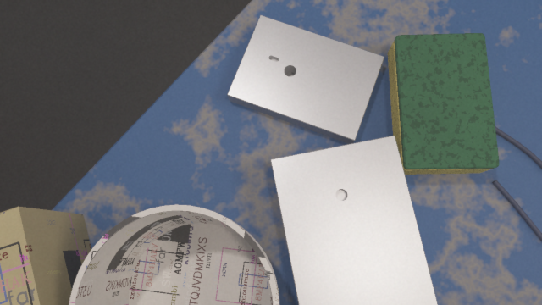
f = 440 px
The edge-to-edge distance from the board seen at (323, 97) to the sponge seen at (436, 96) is 0.6 centimeters.
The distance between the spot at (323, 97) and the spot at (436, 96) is 9.1 centimeters.
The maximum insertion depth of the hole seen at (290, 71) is 1.6 centimeters.
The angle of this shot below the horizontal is 79°.
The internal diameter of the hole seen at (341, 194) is 0.9 centimeters.
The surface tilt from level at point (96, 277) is 89°.
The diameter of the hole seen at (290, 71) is 1.1 centimeters.
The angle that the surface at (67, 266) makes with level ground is 90°.
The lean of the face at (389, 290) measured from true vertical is 90°.
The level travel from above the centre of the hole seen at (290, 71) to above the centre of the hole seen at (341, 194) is 11.6 centimeters.
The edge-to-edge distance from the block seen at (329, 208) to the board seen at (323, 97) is 0.6 centimeters.
